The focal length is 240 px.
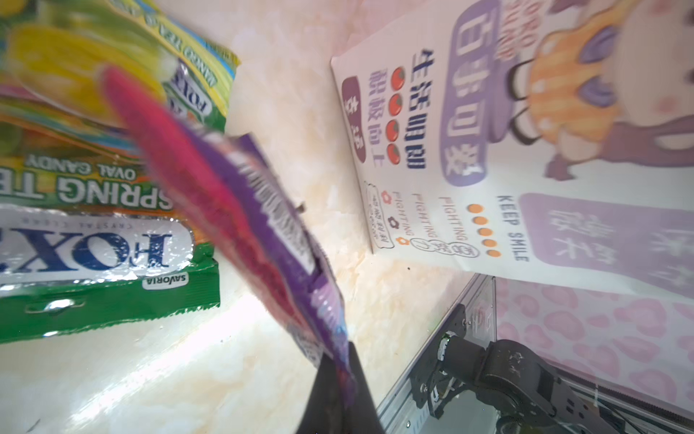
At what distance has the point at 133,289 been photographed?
0.14 meters

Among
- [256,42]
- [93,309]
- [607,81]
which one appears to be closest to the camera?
[607,81]

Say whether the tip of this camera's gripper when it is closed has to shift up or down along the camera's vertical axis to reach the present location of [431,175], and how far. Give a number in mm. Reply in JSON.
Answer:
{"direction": "up", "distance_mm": 78}

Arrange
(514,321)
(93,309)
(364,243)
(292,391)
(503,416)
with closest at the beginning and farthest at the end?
(93,309) < (292,391) < (364,243) < (503,416) < (514,321)

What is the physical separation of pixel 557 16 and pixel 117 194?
0.22 metres

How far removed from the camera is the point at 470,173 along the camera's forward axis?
15.0 cm

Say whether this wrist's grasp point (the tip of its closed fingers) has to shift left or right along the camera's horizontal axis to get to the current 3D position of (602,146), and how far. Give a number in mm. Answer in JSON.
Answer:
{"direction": "right", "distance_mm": 112}

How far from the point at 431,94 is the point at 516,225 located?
94 mm

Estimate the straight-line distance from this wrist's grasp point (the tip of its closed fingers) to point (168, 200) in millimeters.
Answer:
122

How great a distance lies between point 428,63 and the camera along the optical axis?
15.5cm

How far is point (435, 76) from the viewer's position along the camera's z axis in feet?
0.50

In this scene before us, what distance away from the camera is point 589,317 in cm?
54.6

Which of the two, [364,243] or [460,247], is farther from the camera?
[364,243]

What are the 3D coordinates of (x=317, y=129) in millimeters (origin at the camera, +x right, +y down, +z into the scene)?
(-20, -78, 232)

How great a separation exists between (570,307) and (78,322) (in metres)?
0.82

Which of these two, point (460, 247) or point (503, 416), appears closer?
point (460, 247)

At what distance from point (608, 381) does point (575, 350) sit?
0.07m

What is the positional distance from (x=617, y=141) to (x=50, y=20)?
234 millimetres

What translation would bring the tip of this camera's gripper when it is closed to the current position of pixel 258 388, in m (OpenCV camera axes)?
(-0.068, 0.088, 0.116)

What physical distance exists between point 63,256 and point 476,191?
226mm

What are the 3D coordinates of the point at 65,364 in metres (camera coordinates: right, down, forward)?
(-0.149, 0.076, 0.132)

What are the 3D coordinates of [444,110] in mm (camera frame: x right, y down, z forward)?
(66, -62, 151)

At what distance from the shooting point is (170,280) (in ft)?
0.50

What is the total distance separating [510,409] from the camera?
0.33 m

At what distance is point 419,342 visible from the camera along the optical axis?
15.67 inches

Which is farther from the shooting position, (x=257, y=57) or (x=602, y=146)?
(x=257, y=57)

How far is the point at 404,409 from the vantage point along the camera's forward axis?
1.235 feet
